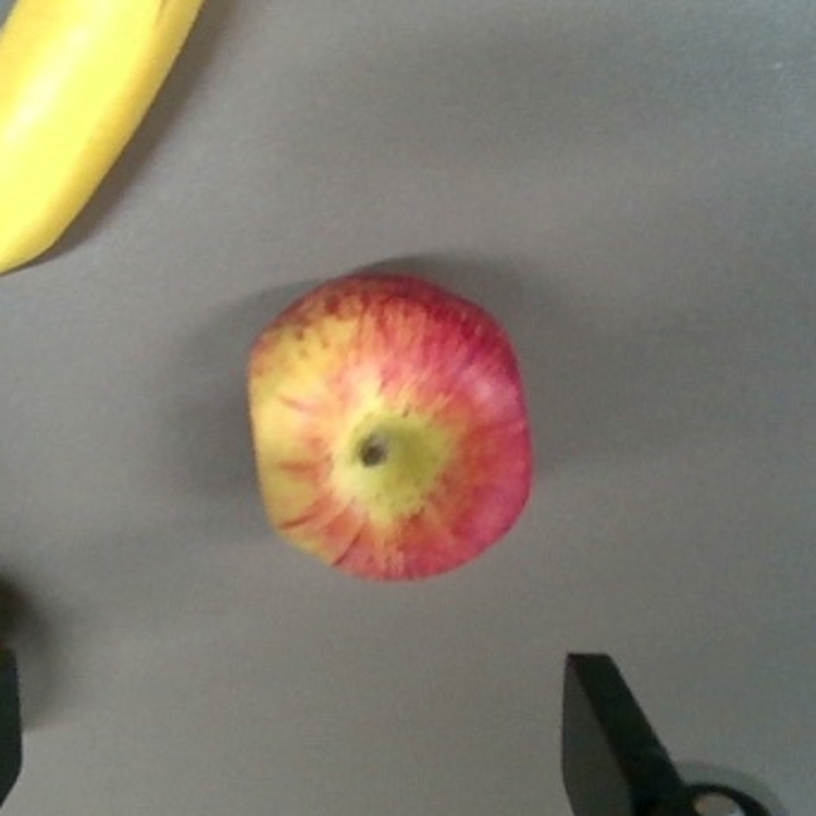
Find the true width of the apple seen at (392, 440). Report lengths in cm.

6.0 centimeters

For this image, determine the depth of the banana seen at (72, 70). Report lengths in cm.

20.7 centimeters

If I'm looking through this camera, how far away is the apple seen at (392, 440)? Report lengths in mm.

207 millimeters

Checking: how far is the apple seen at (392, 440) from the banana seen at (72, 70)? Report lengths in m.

0.110 meters

